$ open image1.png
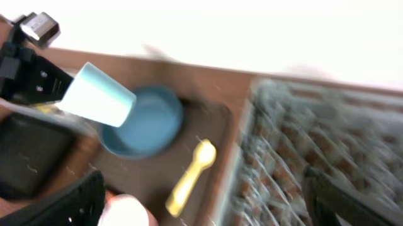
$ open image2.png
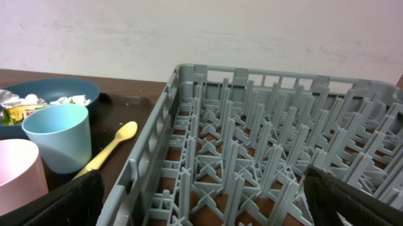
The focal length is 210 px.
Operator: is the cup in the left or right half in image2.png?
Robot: left
